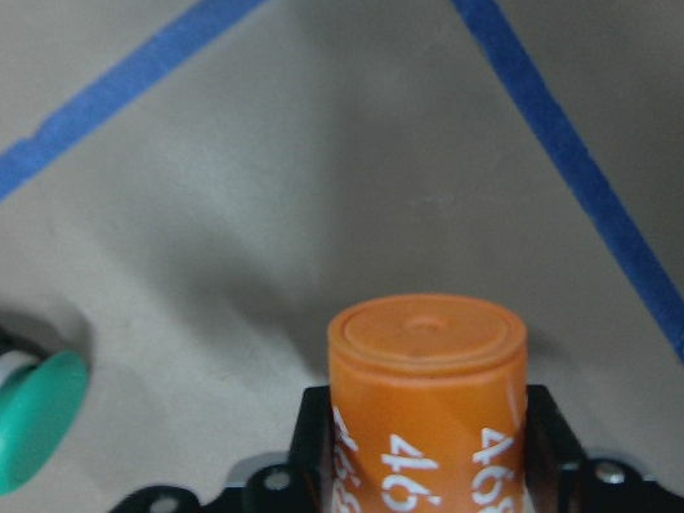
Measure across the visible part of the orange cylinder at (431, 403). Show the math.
Real size: about 4.4 cm
Endpoints: (332, 403), (524, 403)
Size in the image = 524 - 332 = 192 px
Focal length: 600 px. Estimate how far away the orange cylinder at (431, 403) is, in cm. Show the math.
Distance = focal length * real size / size in the image = 600 * 4.4 / 192 = 13.8 cm
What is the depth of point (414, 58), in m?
0.164
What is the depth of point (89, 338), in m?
0.177
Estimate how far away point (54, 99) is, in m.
0.165
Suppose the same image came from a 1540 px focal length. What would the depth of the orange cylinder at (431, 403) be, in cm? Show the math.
Distance = focal length * real size / size in the image = 1540 * 4.4 / 192 = 35.3 cm
